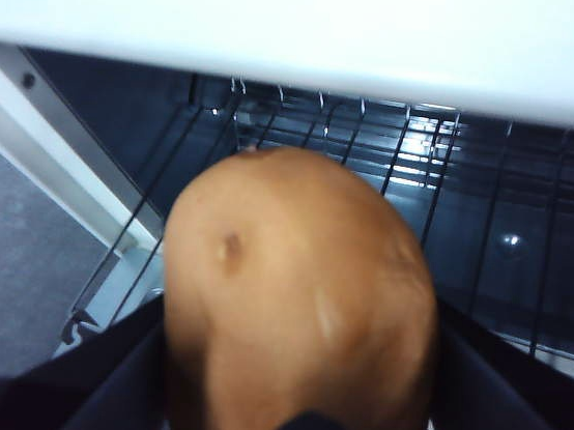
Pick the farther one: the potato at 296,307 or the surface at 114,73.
surface at 114,73
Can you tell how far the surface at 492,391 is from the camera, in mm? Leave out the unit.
87
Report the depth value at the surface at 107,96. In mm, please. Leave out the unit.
195
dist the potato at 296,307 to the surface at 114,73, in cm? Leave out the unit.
15.7
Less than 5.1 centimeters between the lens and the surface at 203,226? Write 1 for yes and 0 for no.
0
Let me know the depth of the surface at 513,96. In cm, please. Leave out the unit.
7.9
